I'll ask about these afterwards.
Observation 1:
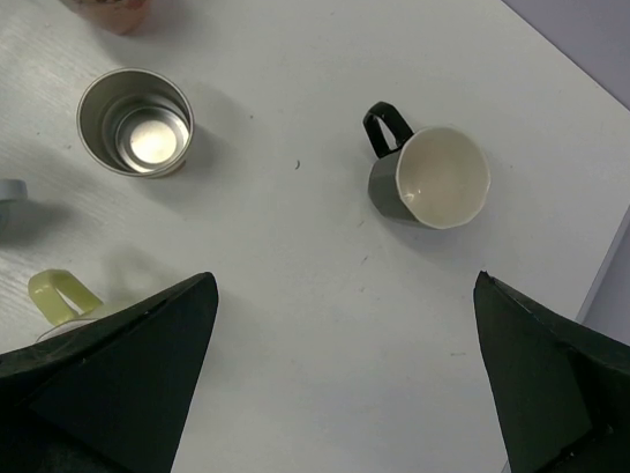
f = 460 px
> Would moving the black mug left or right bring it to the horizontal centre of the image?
Left
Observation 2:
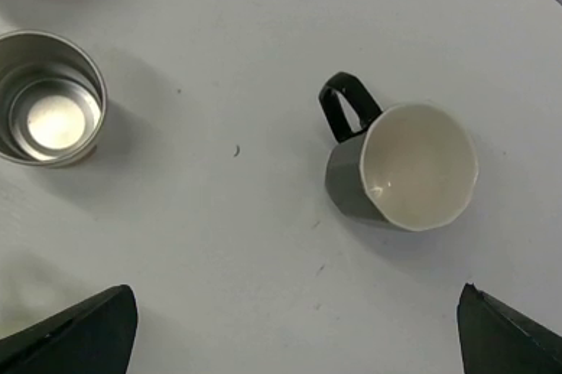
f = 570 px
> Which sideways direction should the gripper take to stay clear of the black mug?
Left
